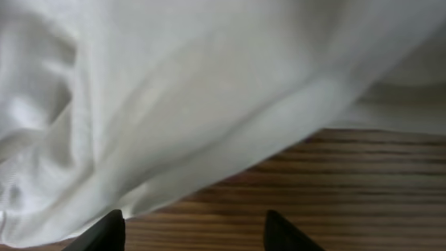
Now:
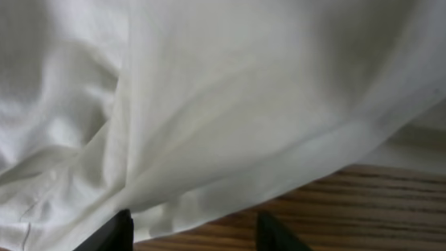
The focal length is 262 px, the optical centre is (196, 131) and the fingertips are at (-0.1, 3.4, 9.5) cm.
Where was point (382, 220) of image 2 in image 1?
[363, 186]
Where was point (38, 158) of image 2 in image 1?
[7, 143]
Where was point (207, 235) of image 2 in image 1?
[190, 212]
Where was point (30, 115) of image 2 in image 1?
out of view
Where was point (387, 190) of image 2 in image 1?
[366, 154]
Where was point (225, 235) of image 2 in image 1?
[207, 211]
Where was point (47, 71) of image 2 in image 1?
[0, 48]
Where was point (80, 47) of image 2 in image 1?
[36, 20]
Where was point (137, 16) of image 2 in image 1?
out of view
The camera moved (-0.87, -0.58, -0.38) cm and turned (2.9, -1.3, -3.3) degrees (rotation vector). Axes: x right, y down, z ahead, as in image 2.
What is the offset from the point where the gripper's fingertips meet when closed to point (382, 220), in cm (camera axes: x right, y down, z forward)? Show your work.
Same point in image 1: (363, 186)
Lens distortion: small, but the parallax is too slight for a reliable depth
Depth ~ 12.3 cm
Right of the camera ~ 8.9 cm
Down from the camera ~ 4.3 cm
From the fingertips = (right, down, depth) - fingertips = (8.9, 4.3, 12.3) - (-0.1, 3.4, 9.5) = (9.0, 0.9, 2.8) cm
Would closing now pinch that exact spot? no
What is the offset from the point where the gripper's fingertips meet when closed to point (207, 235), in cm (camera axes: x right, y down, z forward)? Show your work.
Same point in image 1: (190, 212)
Lens distortion: small
With the camera's turn undone = (190, 212) rotated by (-2.9, 1.3, 3.3) degrees = (191, 226)
Shift in x = 191 - 207 = -16 px
Pixels from centre = 191 - 196 = -5 px
Depth = (focal length * move right - pixels from centre * move ahead) / shift = (262 * (-0.87) - (-5) * (-0.38)) / (-16) = (-227.94 - 1.9) / (-16) = -229.84 / (-16) = 14.4 cm
Right of the camera = (x - centre x) * depth / focal length = (207 - 196) * 14.4 / 262 = 0.6 cm
Down from the camera = (y - centre y) * depth / focal length = (235 - 131) * 14.4 / 262 = 5.7 cm
From the fingertips = (right, down, depth) - fingertips = (0.6, 5.7, 14.4) - (-0.1, 3.4, 9.5) = (0.7, 2.3, 4.9) cm
Would closing now pinch that exact spot? no
